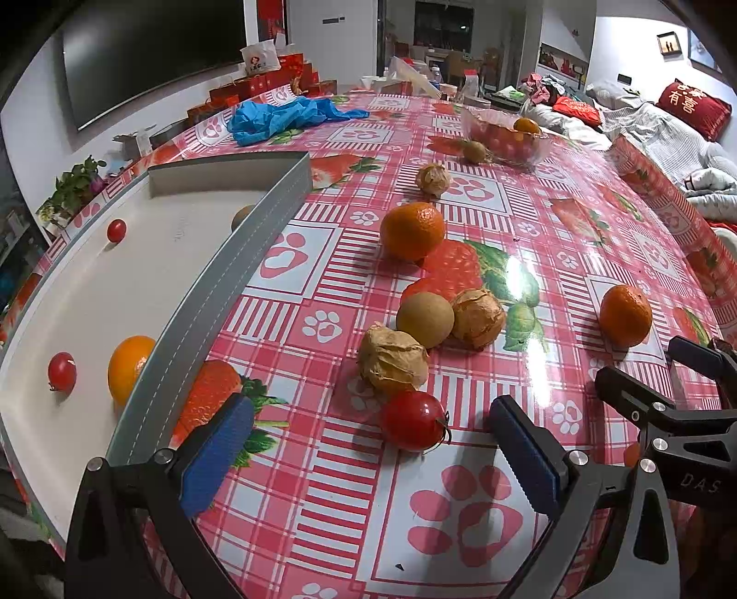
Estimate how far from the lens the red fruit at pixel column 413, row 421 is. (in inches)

3.6 inches.

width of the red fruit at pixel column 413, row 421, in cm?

2.3 centimetres.

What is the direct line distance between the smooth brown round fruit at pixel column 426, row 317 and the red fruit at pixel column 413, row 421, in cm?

4.4 centimetres.

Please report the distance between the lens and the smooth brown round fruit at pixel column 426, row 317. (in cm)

11.7 centimetres.

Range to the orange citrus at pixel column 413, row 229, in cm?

14.4 centimetres.

